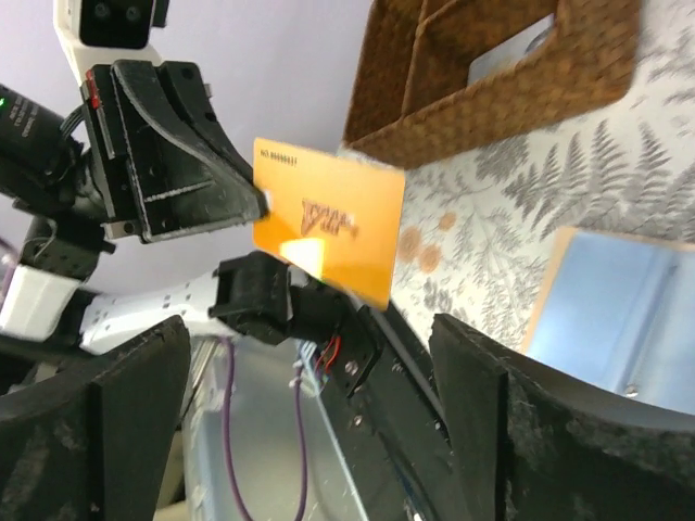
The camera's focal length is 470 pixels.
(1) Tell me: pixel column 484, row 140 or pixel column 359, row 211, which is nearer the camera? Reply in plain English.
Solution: Looking at pixel column 484, row 140 and pixel column 359, row 211, what sits nearer the lens is pixel column 359, row 211.
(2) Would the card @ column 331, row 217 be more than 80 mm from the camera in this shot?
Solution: yep
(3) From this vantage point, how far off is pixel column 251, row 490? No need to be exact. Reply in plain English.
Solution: Pixel column 251, row 490 lies at roughly 638 mm from the camera.
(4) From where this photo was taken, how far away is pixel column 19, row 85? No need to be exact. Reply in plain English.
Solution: In this image, the depth of pixel column 19, row 85 is roughly 582 mm.
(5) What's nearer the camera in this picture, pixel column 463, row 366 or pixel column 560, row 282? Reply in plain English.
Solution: Between pixel column 463, row 366 and pixel column 560, row 282, the lens is nearest to pixel column 463, row 366.
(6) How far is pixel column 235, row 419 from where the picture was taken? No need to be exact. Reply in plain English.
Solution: Seen from the camera, pixel column 235, row 419 lies at a depth of 756 mm.
